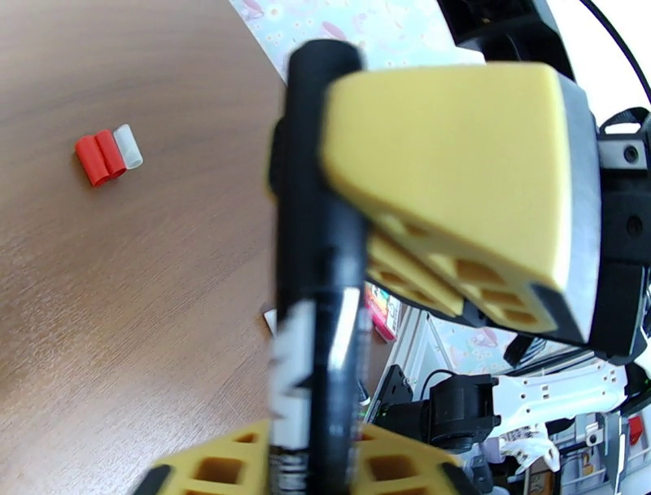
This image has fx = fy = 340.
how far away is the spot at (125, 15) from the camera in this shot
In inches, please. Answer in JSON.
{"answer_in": 11}

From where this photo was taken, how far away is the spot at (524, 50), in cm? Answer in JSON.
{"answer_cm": 8}

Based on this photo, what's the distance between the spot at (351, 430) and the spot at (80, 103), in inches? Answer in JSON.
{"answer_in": 12}

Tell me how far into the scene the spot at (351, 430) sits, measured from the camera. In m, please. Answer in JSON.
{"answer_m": 0.05}

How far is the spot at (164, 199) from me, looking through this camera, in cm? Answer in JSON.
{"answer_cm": 26}

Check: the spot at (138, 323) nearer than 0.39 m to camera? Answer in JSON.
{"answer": true}

